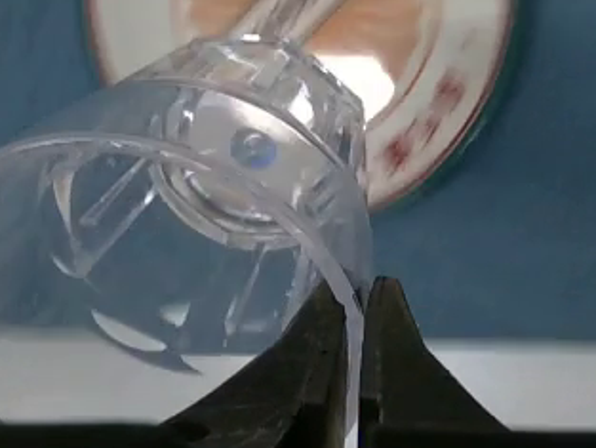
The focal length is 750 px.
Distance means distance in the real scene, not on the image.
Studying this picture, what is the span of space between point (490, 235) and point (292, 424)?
0.860ft

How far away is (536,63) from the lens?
0.300 meters

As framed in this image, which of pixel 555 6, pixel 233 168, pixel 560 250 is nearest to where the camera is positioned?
pixel 233 168

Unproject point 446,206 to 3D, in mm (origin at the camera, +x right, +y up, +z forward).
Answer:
(66, 8, 327)

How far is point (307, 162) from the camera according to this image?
19.8cm

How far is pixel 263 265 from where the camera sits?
0.222 metres

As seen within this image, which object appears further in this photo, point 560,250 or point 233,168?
point 560,250

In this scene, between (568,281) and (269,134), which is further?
(568,281)

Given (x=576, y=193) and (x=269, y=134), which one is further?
(x=576, y=193)

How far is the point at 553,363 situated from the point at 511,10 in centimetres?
16.1

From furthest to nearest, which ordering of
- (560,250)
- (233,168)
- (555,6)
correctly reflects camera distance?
1. (560,250)
2. (555,6)
3. (233,168)

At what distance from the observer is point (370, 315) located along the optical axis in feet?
0.381

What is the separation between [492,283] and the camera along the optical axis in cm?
33.0

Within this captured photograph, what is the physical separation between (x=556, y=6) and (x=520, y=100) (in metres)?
0.041

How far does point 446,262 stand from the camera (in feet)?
1.097

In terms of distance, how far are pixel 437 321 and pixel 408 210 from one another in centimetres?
5.4

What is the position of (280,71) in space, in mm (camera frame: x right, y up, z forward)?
(-7, 67, 331)

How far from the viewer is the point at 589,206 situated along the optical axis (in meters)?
0.307

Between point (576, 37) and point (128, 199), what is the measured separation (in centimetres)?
19.0

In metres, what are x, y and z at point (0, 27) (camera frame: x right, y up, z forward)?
(-0.146, 0.097, 0.384)

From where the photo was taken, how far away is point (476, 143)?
315 mm

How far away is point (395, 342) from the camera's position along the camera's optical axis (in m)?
0.103

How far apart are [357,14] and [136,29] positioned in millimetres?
105
